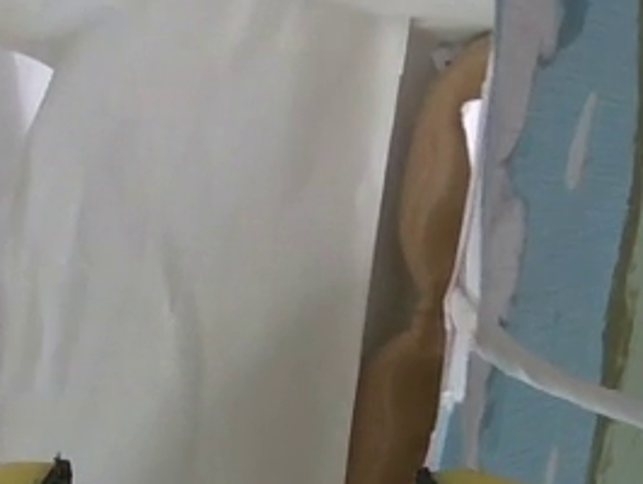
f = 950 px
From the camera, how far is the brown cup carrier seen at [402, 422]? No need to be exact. approx. 37 centimetres
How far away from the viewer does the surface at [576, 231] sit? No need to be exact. approx. 20 centimetres
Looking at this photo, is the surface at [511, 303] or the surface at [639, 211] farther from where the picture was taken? the surface at [639, 211]
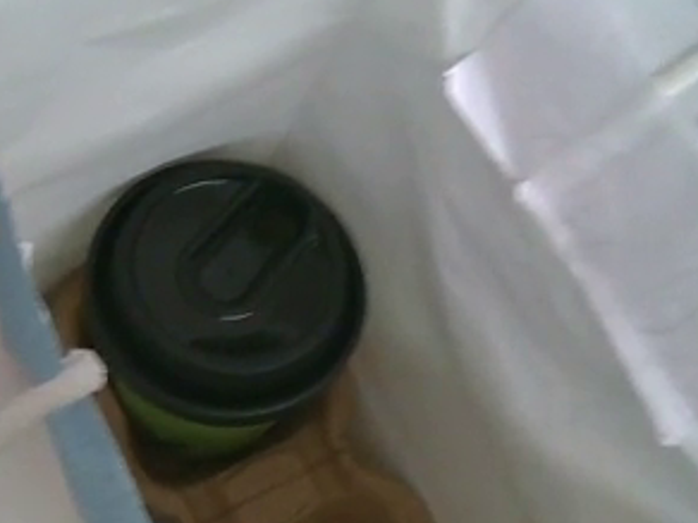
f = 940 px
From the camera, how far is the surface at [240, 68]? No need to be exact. approx. 26 centimetres
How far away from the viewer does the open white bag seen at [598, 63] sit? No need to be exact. approx. 20 centimetres
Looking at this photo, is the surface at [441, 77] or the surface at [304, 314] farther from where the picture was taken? the surface at [304, 314]
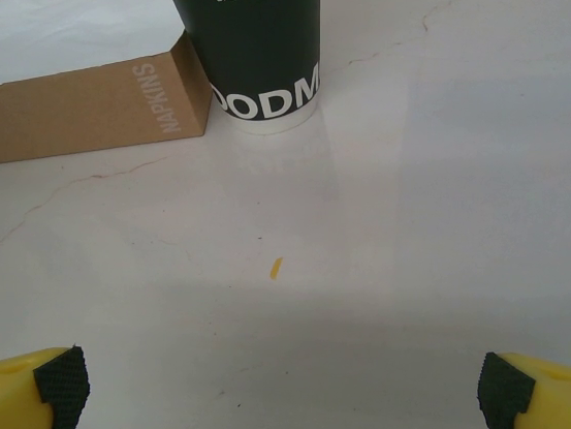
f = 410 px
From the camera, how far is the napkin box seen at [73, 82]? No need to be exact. approx. 23 centimetres
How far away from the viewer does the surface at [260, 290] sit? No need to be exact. approx. 18 centimetres
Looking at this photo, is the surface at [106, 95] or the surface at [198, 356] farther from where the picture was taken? the surface at [106, 95]
